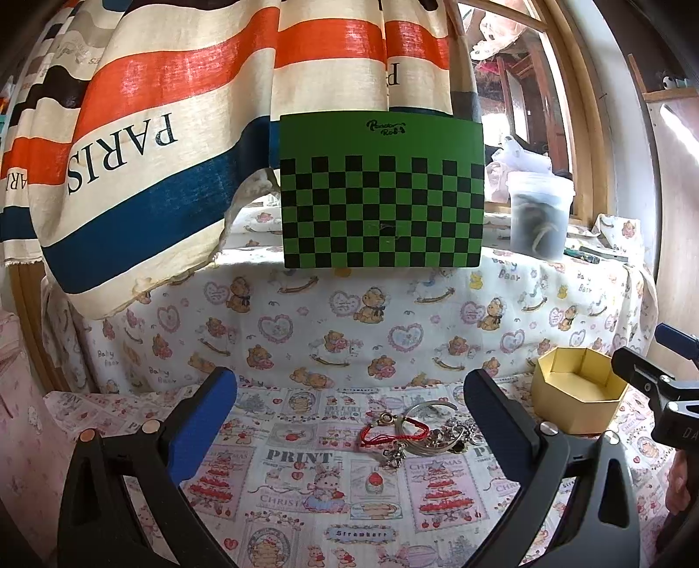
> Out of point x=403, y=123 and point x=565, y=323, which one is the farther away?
Point x=565, y=323.
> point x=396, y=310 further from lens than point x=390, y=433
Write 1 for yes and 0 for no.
1
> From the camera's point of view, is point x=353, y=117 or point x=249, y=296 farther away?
Point x=249, y=296.
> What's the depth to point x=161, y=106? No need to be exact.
16 cm.
